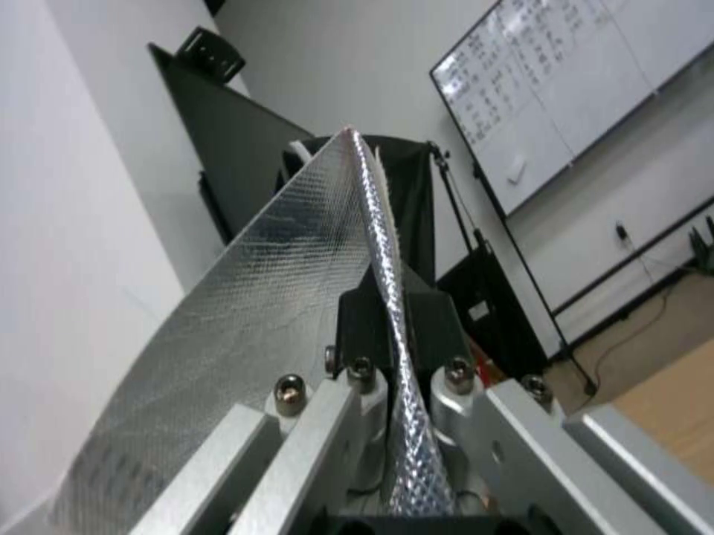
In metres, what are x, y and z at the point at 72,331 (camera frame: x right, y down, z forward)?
(-0.772, 0.124, 0.975)

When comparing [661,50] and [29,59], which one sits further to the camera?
[661,50]

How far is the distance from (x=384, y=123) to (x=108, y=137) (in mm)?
2093

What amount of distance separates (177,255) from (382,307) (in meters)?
0.920

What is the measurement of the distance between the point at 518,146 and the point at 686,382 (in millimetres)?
1899

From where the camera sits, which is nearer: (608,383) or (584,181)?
(608,383)

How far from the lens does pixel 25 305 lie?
1.004 meters

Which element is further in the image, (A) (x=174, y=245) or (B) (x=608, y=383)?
(B) (x=608, y=383)

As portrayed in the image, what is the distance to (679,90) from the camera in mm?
2286

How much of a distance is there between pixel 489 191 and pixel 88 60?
2.100 meters

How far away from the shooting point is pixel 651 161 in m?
2.385

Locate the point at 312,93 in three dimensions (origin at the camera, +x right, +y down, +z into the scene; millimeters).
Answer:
(-347, -1039, 2823)

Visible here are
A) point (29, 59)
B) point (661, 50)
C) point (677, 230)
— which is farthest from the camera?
point (677, 230)

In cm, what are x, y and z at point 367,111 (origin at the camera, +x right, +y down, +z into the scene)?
(8.1, -90.1, 272.5)

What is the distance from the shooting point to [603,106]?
2108mm

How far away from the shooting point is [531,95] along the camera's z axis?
2.194 metres

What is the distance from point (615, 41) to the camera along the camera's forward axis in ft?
6.739

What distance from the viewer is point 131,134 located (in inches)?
35.92

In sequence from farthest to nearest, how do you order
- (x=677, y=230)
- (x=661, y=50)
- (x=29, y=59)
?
(x=677, y=230) → (x=661, y=50) → (x=29, y=59)

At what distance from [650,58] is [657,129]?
0.499 metres

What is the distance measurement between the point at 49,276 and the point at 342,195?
115.0 centimetres

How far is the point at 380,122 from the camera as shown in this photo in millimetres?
2708

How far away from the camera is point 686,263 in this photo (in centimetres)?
238.5
